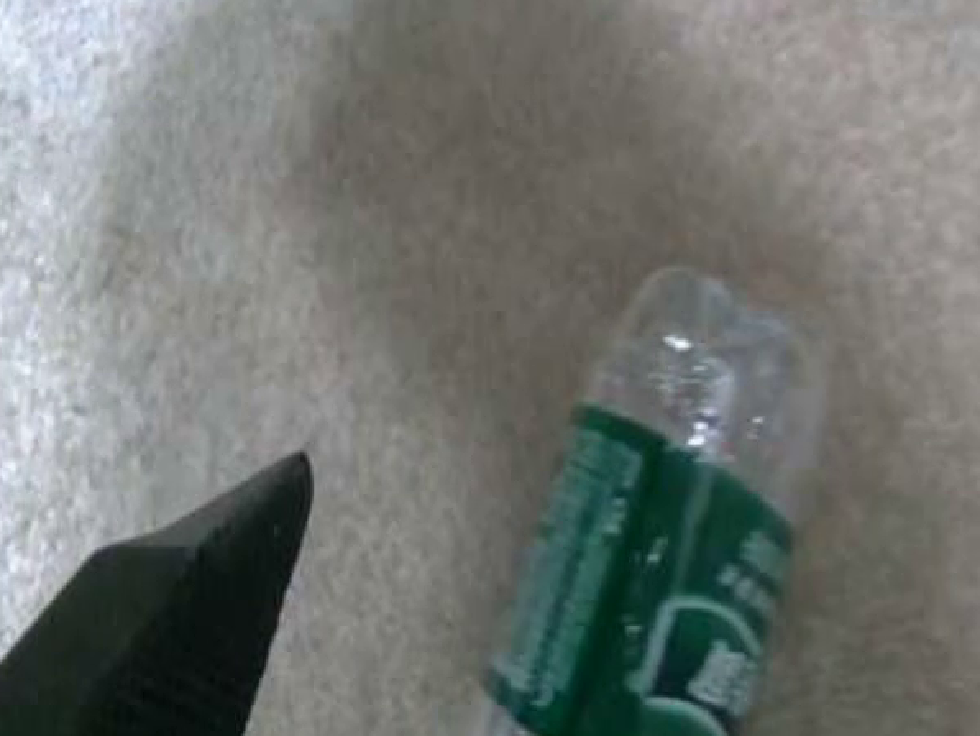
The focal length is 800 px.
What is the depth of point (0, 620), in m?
0.265
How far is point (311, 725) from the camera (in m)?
0.235
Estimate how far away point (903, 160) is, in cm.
22.5
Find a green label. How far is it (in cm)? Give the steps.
Location: (629, 662)
Opposite edges: (526, 574), (761, 652)
Size in the image = √((761 − 526)² + (652 − 574)²) = 248 px
True size ≈ 5.1 cm
Distance from the camera = focal length × true size ÷ size in the image = 800 × 5.1 ÷ 248 = 16.5 cm
